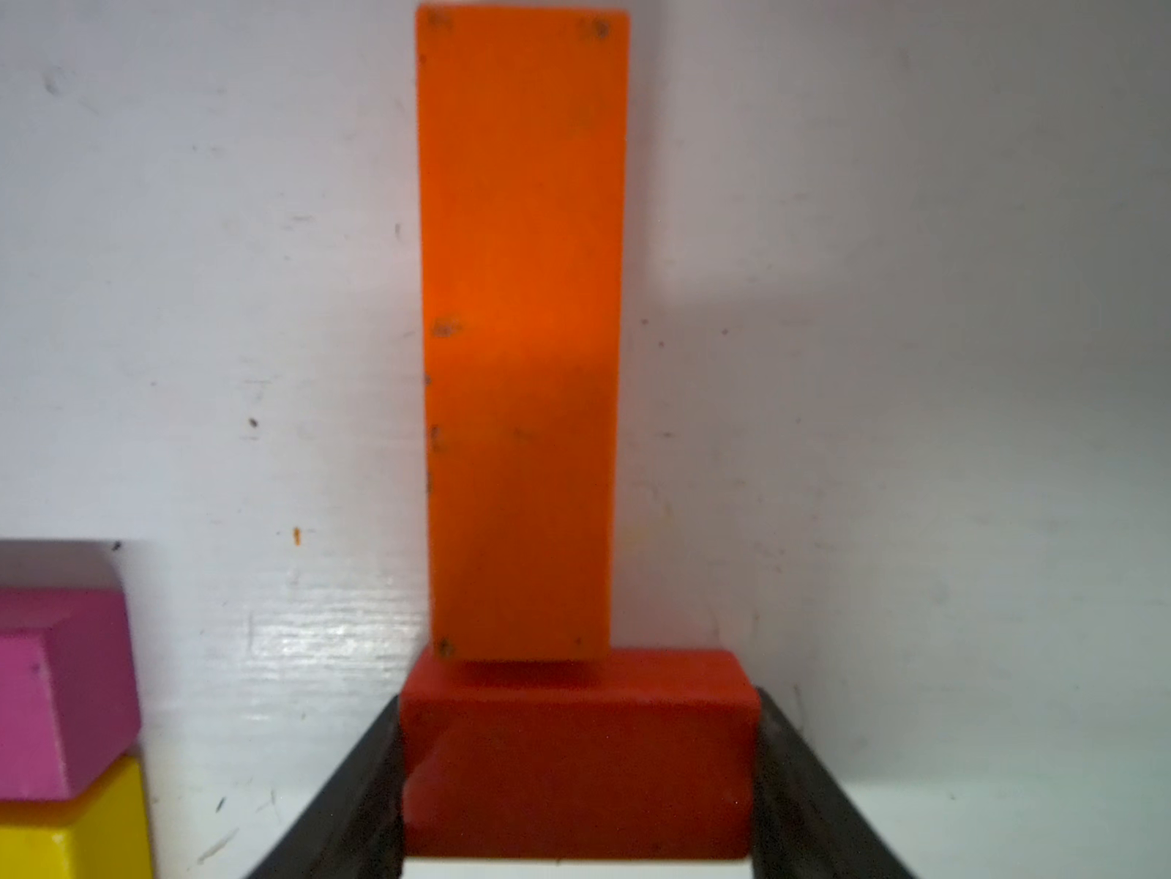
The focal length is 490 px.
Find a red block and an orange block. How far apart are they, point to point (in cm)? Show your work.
Red block: at (577, 784), depth ~ 7.5 cm
Orange block: at (522, 335), depth ~ 6.6 cm
Offset across the image ~ 6.2 cm
Depth offset = 7.5 - 6.6 = 0.9 cm
Distance = sqrt(offset across the image**2 + depth offset**2) = sqrt(6.2**2 + 0.9**2) = 6.3 cm
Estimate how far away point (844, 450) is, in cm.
8.4
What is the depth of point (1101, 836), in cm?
10.1
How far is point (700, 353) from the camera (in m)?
0.080
